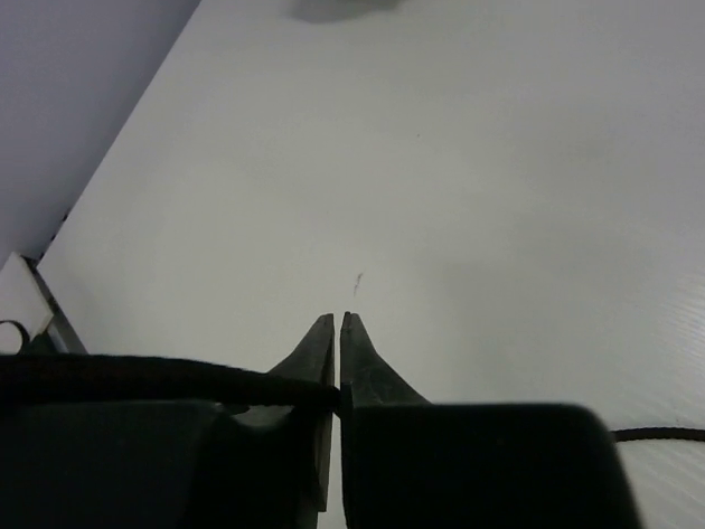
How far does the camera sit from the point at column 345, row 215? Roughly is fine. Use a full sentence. The camera sees the point at column 345, row 215 at a depth of 30 centimeters.
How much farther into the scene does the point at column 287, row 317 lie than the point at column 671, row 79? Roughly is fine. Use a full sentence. In this image, the point at column 287, row 317 is behind the point at column 671, row 79 by roughly 8 centimeters.
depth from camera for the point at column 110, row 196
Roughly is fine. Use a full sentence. By my estimate, the point at column 110, row 196 is 49 centimeters from the camera.
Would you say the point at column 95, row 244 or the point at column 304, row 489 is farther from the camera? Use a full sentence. In terms of distance to the camera, between the point at column 95, row 244 and the point at column 304, row 489 the larger belongs to the point at column 95, row 244.
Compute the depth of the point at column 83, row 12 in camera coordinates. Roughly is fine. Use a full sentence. The camera sees the point at column 83, row 12 at a depth of 53 centimeters.
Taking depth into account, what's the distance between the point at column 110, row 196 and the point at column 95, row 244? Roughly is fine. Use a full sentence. The segment joining the point at column 110, row 196 and the point at column 95, row 244 has a length of 6 centimeters.
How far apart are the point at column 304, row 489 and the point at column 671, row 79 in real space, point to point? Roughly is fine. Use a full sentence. The point at column 304, row 489 and the point at column 671, row 79 sit about 25 centimeters from each other.
